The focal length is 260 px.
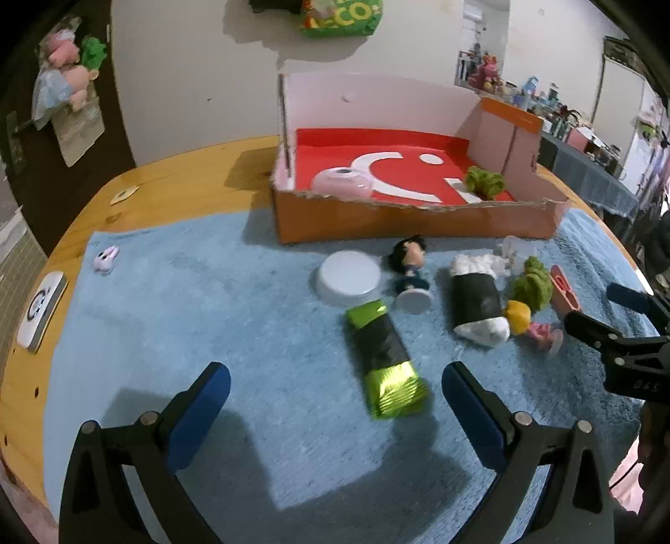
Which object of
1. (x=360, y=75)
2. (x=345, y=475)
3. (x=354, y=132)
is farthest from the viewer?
(x=354, y=132)

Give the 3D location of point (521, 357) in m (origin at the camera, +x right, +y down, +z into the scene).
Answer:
(0.115, 0.041, 0.125)

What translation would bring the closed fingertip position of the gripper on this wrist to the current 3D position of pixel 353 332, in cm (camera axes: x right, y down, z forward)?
(1.0, -1.2, 0.5)

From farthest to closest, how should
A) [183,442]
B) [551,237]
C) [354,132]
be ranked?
[354,132]
[551,237]
[183,442]

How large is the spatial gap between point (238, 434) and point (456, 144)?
16.46 inches

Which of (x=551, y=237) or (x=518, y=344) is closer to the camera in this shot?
(x=518, y=344)

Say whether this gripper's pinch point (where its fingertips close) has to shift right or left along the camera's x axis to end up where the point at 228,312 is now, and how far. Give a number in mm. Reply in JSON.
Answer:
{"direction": "left", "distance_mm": 64}

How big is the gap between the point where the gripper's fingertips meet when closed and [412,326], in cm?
4.7

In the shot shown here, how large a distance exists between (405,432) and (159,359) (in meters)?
0.14

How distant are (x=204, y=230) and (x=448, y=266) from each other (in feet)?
0.64

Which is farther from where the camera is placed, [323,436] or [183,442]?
[323,436]

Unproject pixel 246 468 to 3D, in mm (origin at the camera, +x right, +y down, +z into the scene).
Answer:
(-40, 81, 91)

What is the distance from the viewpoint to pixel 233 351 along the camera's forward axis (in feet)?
0.42

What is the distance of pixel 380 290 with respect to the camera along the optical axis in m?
0.16

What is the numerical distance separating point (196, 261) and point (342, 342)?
123mm

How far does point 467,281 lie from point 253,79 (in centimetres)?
127.0

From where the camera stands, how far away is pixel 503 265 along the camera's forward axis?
146mm

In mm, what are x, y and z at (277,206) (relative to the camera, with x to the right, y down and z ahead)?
(-37, -54, 155)

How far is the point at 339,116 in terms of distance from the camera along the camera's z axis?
27.7 centimetres

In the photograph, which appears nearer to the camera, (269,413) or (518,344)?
(269,413)

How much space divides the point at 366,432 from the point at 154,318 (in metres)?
0.15

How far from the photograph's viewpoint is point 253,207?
0.22 metres

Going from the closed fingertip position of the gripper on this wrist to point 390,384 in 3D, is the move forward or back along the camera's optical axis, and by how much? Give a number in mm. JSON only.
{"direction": "back", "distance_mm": 20}

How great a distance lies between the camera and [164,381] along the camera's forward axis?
0.373ft

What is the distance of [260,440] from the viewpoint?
0.330 feet

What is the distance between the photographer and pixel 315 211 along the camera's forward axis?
0.15 meters

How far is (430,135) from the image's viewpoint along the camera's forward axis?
0.983 feet
